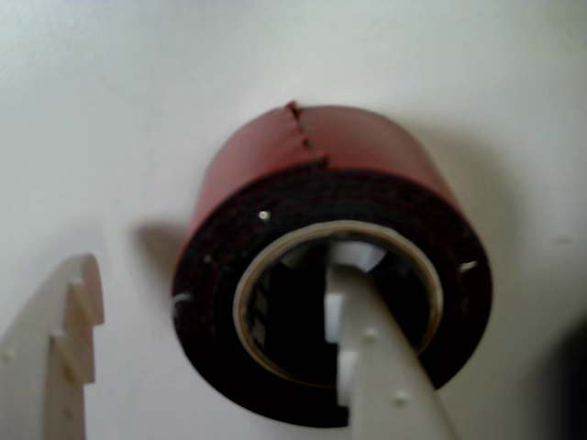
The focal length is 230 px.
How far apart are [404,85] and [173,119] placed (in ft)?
0.40

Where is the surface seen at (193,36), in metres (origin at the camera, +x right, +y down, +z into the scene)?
(-0.045, -0.089, 0.109)

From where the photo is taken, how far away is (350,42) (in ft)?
0.37

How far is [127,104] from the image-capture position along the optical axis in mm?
117

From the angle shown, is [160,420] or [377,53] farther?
[160,420]

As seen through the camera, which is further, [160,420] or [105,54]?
[160,420]

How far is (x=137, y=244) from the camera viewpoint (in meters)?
0.13

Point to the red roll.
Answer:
[321,174]

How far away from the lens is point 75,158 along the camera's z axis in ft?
0.40

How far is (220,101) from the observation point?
11.8cm

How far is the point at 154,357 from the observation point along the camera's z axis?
0.15 metres

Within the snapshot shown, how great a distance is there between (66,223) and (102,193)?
27 mm

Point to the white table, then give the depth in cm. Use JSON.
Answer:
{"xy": [110, 111], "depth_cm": 11.7}

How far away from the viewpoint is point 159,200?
12.7cm

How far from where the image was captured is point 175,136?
0.12 m

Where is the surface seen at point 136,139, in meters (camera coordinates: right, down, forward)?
(-0.081, -0.043, 0.120)

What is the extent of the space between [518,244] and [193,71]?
0.21m

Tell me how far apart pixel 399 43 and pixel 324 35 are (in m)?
0.04
